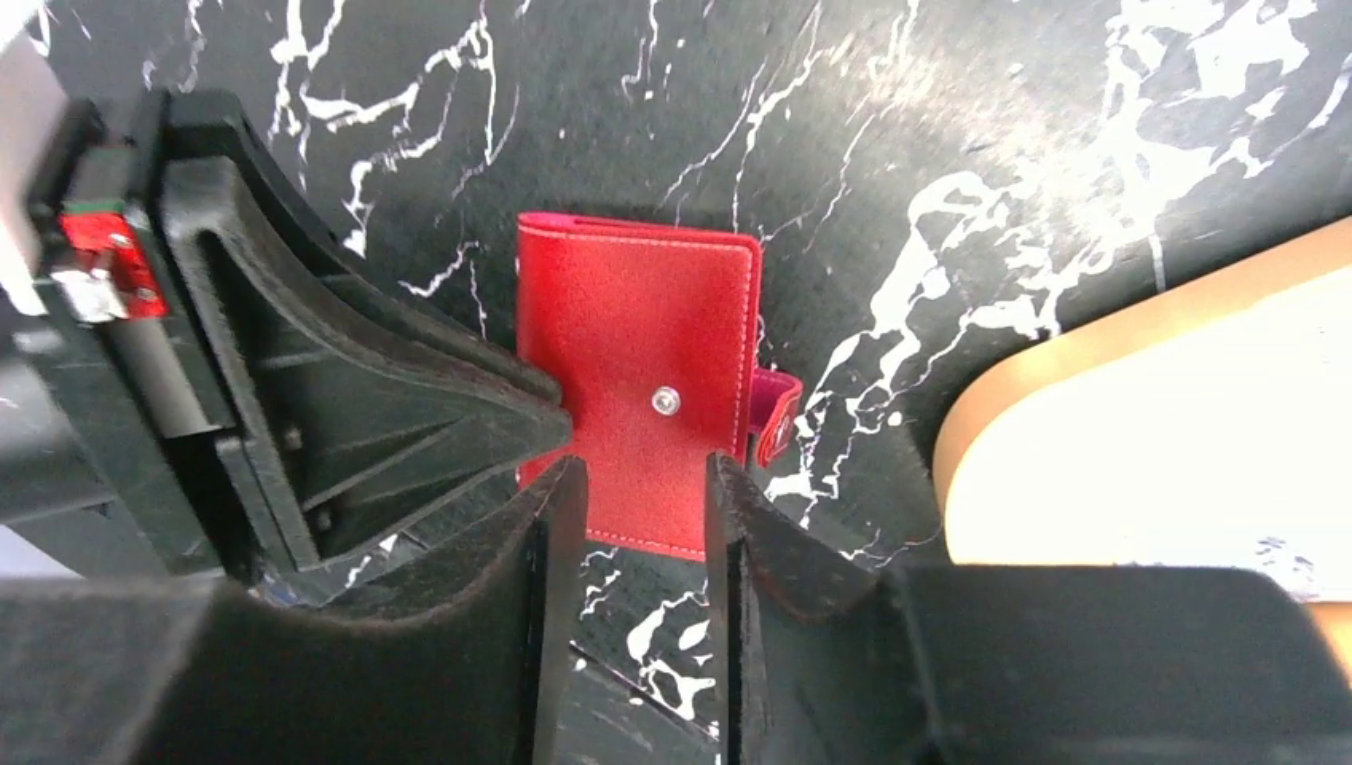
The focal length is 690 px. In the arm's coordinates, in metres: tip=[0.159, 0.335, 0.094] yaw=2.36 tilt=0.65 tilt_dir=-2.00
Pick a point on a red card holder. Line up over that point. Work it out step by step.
Red card holder: pixel (640, 294)
Where the gripper would land: (699, 393)
Gap right in the image ≈ -0.018 m
Gap up in the image ≈ 0.030 m
Image right, in the arm's axes = (cos(yaw), sin(yaw)) = (cos(2.36), sin(2.36)) = (-0.710, 0.704)
Image up, in the arm's axes = (-sin(yaw), cos(yaw)) = (-0.704, -0.710)
Move = gap right * image right + gap up * image up = -0.018 * (-0.710, 0.704) + 0.030 * (-0.704, -0.710) = (-0.008, -0.034) m
New position = tip + move = (0.159, 0.335) + (-0.008, -0.034) = (0.151, 0.301) m
Distance to move = sqrt((-0.008)^2 + (-0.034)^2) = 0.035 m
Lined up before the move (within 0.02 m)? 0.035 >= 0.02, so no
